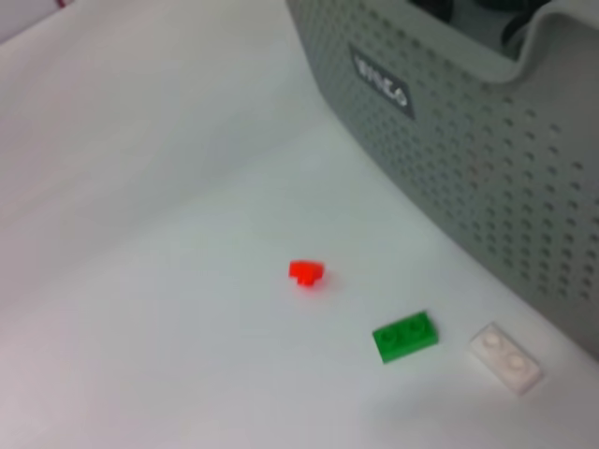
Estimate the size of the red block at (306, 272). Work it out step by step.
Physical size: about 2.0 cm
Edge pixels: (289, 271), (323, 274)
Size in pixels = sqrt((323 - 289)^2 + (274 - 271)^2) = 34 px
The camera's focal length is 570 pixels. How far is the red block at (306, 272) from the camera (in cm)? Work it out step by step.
Depth = focal length * physical size / size in pixels = 570 * 2.0 / 34 = 33.5 cm
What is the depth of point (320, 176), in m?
0.393
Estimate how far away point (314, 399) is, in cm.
30.3
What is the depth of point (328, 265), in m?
0.348
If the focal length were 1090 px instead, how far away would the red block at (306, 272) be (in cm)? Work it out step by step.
Depth = focal length * physical size / size in pixels = 1090 * 2.0 / 34 = 64.1 cm
